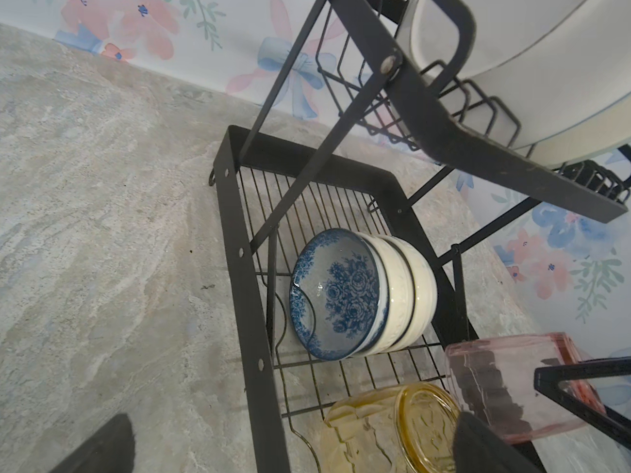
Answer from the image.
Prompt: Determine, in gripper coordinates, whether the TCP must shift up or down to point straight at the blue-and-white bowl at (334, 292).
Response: It's down.

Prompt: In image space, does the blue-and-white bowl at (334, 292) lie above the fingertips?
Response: Yes.

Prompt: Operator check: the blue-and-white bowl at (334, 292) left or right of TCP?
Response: Should be right.

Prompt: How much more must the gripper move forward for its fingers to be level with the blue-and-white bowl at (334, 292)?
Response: Estimated 235 mm.

